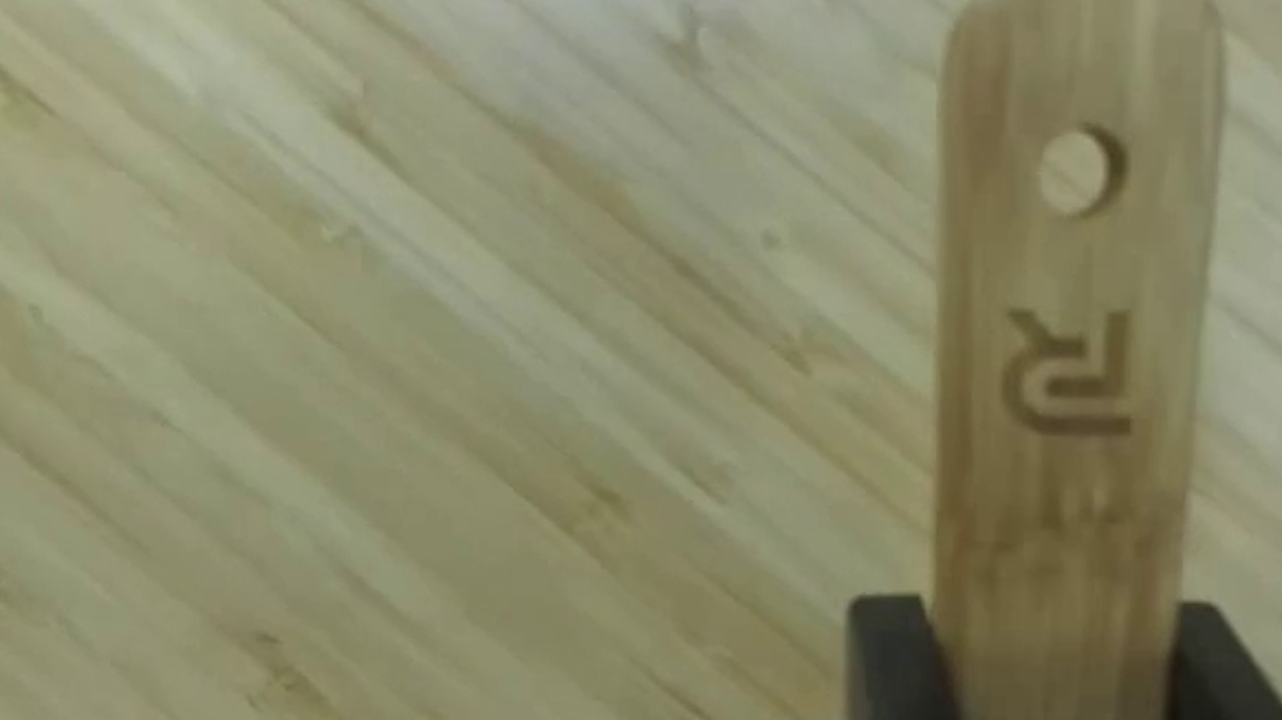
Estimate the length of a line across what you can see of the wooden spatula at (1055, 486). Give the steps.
Physical size ≈ 2.3 cm
Edges: (937, 479), (1186, 494)
Size in the image = √((1186 - 937)² + (494 - 479)²) = 249 px
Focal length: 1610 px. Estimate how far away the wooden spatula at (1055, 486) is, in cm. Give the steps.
Depth = focal length · physical size / size in the image = 1610 · 2.3 / 249 = 14.9 cm
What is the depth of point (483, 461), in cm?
22.1
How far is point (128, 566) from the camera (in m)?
0.225
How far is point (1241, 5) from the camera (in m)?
0.208
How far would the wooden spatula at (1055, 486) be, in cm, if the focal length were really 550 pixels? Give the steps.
Depth = focal length · physical size / size in the image = 550 · 2.3 / 249 = 5.1 cm
